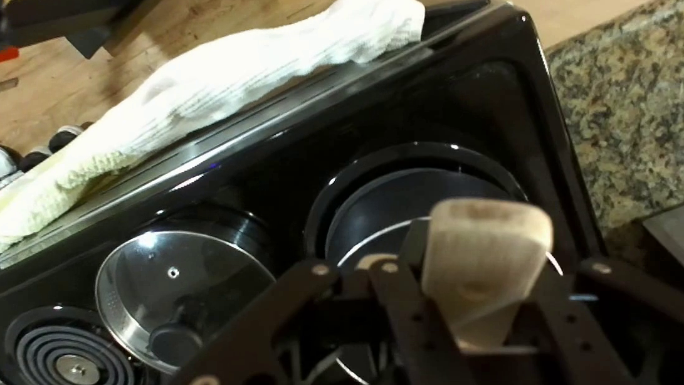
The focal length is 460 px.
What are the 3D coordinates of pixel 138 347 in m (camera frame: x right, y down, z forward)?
(-0.229, 0.175, 0.520)

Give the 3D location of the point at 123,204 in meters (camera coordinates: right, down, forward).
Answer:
(-0.232, 0.013, 0.494)

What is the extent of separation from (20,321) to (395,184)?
479 millimetres

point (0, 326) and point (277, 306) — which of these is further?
point (0, 326)

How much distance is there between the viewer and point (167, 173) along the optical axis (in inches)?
19.80

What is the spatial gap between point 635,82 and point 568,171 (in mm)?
118

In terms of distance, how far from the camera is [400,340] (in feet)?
0.291

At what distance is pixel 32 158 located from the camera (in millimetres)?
1509

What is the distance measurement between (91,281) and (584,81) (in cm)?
56.5

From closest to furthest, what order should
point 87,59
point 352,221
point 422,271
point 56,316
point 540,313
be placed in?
point 540,313 < point 422,271 < point 352,221 < point 56,316 < point 87,59

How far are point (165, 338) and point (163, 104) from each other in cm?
23.6

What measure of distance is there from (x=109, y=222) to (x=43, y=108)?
1.312 meters

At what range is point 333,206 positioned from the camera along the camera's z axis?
0.452 meters

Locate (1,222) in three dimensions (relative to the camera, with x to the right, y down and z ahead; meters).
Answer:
(-0.415, 0.037, 0.572)

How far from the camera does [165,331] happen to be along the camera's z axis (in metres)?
0.434

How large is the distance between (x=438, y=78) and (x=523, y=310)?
32.1 cm

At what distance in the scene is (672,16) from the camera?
1.380 feet

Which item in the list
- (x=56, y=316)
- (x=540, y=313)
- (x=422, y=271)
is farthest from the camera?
(x=56, y=316)

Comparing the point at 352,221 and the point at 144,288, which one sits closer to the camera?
the point at 352,221

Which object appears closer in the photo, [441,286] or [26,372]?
[441,286]

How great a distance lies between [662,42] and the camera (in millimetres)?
429

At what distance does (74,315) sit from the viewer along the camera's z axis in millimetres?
539

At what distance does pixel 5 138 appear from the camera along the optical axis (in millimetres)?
1611
